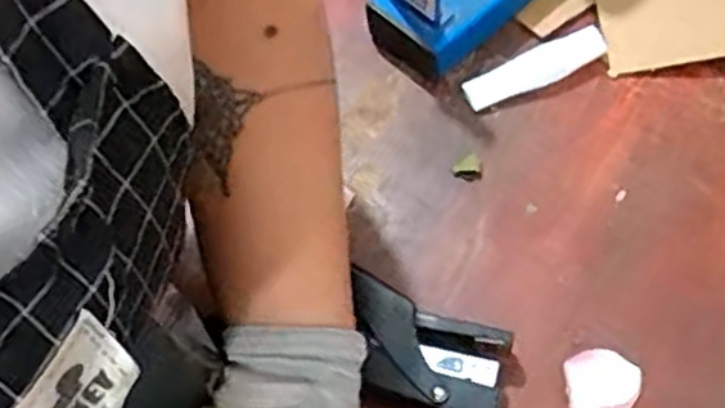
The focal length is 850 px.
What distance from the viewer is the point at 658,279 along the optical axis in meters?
0.46

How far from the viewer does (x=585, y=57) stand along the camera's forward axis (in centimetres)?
52.5

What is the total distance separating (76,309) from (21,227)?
0.02m

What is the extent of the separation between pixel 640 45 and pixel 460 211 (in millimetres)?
189

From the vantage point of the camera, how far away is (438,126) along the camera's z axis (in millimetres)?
516

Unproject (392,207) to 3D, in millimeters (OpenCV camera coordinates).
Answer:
(18, 2, 496)

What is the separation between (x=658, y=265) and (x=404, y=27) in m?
0.20

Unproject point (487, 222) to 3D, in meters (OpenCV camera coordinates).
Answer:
(0.072, 0.010, 0.485)

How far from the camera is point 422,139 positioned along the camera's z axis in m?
0.51

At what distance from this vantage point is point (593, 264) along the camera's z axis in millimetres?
471

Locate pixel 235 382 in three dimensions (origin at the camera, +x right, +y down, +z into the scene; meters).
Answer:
(-0.052, 0.073, 0.352)

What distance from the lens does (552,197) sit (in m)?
0.49

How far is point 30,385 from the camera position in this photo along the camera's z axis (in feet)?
0.67

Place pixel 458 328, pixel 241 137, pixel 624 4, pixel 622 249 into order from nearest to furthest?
pixel 241 137 → pixel 458 328 → pixel 622 249 → pixel 624 4

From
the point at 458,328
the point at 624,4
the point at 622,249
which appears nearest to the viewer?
the point at 458,328

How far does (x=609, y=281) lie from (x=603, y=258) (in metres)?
0.01

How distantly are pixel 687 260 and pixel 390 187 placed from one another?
0.564ft

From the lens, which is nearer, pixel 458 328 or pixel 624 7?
pixel 458 328

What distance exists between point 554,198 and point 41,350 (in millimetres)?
346

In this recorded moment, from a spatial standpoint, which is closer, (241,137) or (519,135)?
(241,137)

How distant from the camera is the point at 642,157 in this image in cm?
50.5

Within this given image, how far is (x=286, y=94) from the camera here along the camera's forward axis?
1.148ft

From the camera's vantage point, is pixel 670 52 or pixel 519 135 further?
pixel 670 52
